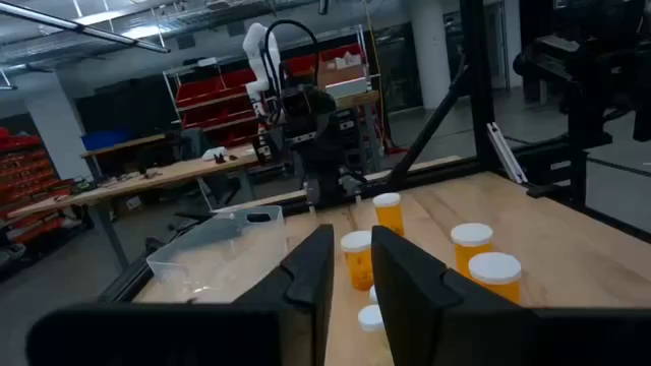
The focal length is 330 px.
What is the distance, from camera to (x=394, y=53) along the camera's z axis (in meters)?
4.582

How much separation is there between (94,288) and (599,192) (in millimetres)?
3746

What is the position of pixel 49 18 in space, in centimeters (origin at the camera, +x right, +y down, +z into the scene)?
(-290.9, -174.6, 340.6)

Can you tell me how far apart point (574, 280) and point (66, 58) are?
603.4cm

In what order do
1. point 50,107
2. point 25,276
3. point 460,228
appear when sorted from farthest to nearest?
point 50,107, point 25,276, point 460,228

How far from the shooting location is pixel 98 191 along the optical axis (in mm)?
2243

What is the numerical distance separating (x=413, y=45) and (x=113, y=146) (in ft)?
12.927

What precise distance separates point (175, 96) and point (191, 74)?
1.247 feet

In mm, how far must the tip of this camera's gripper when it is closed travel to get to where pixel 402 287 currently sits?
35

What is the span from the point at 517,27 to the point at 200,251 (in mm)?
5378

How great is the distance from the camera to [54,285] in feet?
9.309

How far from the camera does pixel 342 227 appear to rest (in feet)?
2.062

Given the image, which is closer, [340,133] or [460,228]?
[460,228]

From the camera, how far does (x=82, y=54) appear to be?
14.814 ft

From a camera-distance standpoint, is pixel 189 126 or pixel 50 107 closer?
pixel 189 126

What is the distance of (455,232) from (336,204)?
0.385 m

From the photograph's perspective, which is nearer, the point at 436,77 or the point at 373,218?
the point at 373,218

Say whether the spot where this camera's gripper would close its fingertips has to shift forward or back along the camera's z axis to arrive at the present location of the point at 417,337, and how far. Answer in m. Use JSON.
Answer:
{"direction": "back", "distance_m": 0.042}

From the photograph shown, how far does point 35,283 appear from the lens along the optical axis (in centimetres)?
298.9

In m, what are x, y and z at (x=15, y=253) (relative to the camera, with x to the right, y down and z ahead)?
(-3.338, 0.725, 3.487)

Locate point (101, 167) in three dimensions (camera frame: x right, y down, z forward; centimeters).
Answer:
(-247.3, -20.3, 355.9)

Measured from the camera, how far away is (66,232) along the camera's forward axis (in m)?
3.987

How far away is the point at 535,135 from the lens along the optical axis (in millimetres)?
3066

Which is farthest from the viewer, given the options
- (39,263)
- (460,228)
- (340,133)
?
(39,263)

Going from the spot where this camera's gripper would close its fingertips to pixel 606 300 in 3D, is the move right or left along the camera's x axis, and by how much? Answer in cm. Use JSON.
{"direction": "right", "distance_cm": 26.4}

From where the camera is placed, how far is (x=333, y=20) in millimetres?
4477

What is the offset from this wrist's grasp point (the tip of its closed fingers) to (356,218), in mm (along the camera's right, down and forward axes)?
(46, 44, 542)
